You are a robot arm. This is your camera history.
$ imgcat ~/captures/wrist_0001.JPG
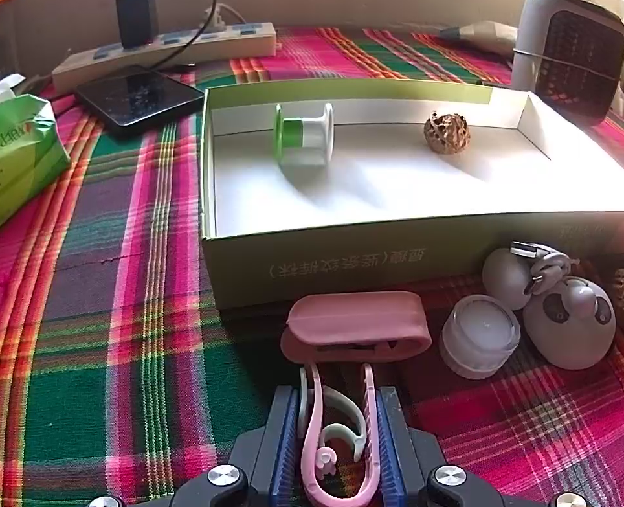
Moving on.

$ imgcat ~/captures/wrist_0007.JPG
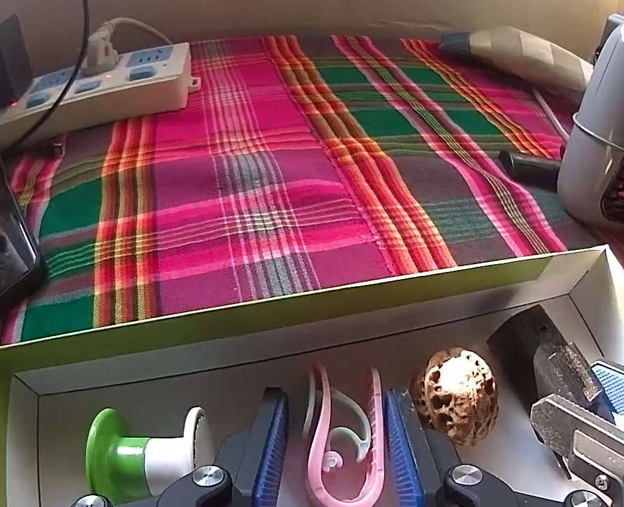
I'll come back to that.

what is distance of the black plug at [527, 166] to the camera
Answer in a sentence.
That's 22.6 cm.
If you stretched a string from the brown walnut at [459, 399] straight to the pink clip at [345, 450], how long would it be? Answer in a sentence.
They're about 3.7 cm apart.
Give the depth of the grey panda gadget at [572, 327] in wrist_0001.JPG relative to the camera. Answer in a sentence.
I'd estimate 13.1 cm.
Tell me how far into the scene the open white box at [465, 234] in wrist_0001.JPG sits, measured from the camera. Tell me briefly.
Maybe 14.8 cm.
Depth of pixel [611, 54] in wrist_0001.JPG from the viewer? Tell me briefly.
Close to 26.6 cm.
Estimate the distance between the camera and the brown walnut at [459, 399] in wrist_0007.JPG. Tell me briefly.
Roughly 10.5 cm.
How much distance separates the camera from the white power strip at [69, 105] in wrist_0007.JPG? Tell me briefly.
Maybe 22.4 cm.
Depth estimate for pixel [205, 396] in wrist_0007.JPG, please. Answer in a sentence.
I'd say 12.6 cm.
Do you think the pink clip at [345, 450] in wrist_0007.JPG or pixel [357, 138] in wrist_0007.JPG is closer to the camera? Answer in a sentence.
The pink clip at [345, 450] in wrist_0007.JPG is closer to the camera.
